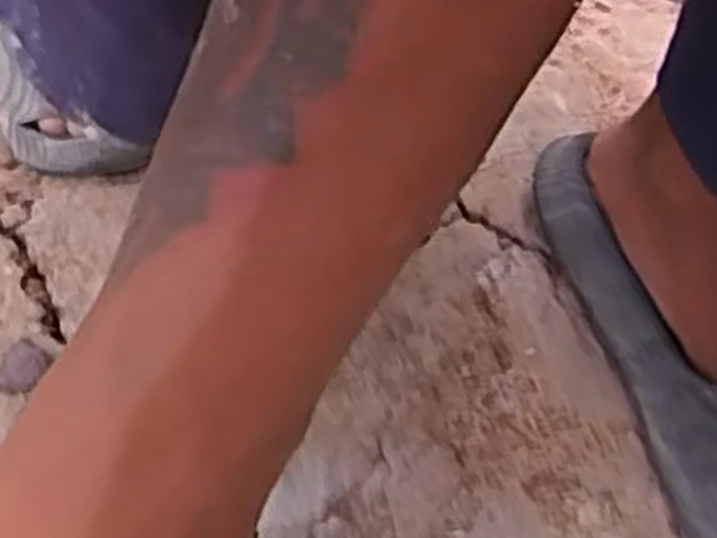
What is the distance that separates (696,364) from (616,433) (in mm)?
56

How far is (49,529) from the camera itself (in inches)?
7.89

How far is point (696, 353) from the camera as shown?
0.461 metres

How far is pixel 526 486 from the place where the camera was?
47.5cm

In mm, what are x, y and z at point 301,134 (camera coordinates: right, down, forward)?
(-10, -24, 189)

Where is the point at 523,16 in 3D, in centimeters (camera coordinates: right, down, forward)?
(3.0, -4.6, 19.3)

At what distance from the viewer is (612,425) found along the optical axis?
1.640 feet

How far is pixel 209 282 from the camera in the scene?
0.631ft

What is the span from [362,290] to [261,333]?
0.022m

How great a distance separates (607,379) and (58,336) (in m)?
0.256

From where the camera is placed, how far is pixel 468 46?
191 mm

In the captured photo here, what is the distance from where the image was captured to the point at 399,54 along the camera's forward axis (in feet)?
0.619

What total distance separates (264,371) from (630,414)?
1.104 feet

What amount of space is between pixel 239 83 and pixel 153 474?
0.247ft

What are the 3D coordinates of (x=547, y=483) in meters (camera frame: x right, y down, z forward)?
(0.084, 0.096, 0.478)

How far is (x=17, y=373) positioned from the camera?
45.0 centimetres

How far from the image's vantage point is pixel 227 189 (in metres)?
0.190
